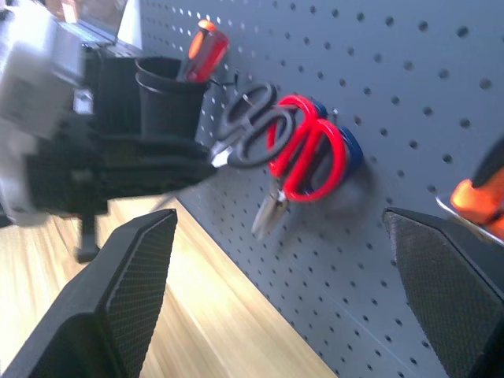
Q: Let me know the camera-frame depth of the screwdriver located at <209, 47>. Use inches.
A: Approximately 12.3 in.
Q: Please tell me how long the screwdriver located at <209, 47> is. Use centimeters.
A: Approximately 5.7 cm.
